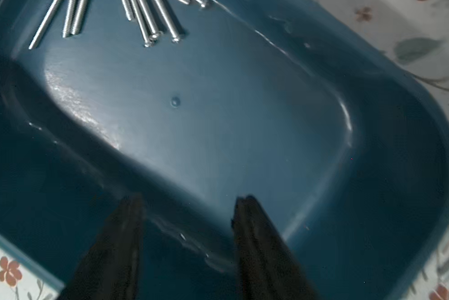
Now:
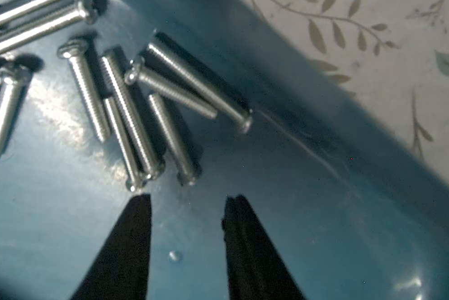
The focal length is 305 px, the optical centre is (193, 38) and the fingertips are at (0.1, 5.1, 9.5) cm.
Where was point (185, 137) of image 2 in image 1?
[172, 15]
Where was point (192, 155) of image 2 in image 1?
[177, 24]
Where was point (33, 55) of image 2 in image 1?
out of view
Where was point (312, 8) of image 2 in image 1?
out of view
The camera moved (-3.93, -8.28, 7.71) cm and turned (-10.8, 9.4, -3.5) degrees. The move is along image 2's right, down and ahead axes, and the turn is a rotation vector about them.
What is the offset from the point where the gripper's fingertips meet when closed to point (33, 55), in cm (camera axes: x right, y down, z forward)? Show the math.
Same point in image 1: out of view, so can't triangulate
Estimated depth ≈ 9.7 cm
Right of the camera = (x − centre x) × depth / focal length = (33 − 193) × 9.7 / 305 = -5.1 cm
Down from the camera = (y − centre y) × depth / focal length = (55 − 38) × 9.7 / 305 = 0.5 cm
Offset = (right, down, depth) − fingertips = (-5.1, 0.5, 9.7) − (0.1, 5.1, 9.5) = (-5.2, -4.6, 0.2) cm
Is that point where the fingertips would close? no
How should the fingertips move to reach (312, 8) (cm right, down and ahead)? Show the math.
Same point in image 1: out of view, so can't triangulate
Estimated depth ≈ 10.8 cm
Right of the camera = (x − centre x) × depth / focal length = (312 − 193) × 10.8 / 305 = 4.2 cm
Down from the camera = (y − centre y) × depth / focal length = (8 − 38) × 10.8 / 305 = -1.1 cm
Offset = (right, down, depth) − fingertips = (4.2, -1.1, 10.8) − (0.1, 5.1, 9.5) = (4.1, -6.2, 1.3) cm
Is that point where the fingertips would close? no
